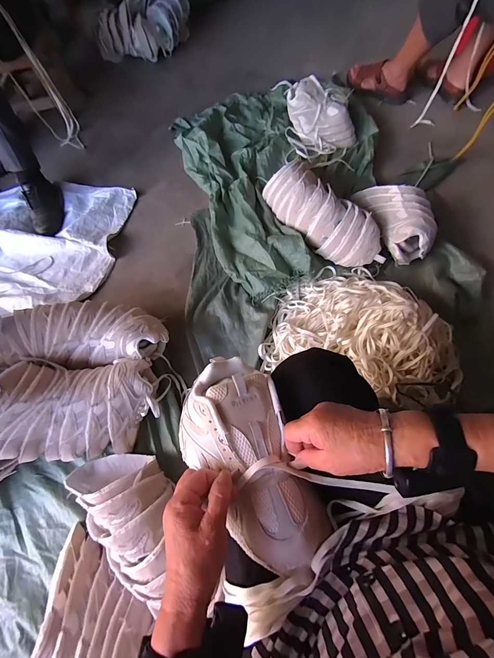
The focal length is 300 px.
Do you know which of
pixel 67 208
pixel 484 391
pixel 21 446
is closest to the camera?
pixel 21 446

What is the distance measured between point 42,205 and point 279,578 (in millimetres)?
1336

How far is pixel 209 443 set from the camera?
0.352 m

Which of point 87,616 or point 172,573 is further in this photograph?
point 87,616

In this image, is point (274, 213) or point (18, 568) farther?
point (274, 213)

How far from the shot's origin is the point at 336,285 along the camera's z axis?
34.12 inches

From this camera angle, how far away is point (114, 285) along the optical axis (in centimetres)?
101.1

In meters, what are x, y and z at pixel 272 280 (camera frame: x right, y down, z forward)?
(0.075, -0.142, 0.888)

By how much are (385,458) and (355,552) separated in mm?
129

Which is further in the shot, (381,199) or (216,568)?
(381,199)

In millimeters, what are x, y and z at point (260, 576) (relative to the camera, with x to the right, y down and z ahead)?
(15, 274, 331)

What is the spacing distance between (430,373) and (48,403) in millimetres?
912

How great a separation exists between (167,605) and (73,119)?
1752mm

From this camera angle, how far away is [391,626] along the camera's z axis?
0.231 m

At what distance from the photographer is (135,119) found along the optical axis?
1393 millimetres

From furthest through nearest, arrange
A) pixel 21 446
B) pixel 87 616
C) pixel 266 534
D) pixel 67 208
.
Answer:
pixel 67 208
pixel 21 446
pixel 87 616
pixel 266 534

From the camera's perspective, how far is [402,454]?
0.896ft

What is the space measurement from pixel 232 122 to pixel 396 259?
2.898 feet

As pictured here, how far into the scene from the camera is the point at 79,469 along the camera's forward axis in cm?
72.8

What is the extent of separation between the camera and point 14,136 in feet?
3.450

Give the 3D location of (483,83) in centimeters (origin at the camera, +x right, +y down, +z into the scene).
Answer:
(103.7, -107.4, 131.3)

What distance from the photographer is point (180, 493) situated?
30.9cm

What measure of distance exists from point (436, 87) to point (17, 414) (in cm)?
159.0
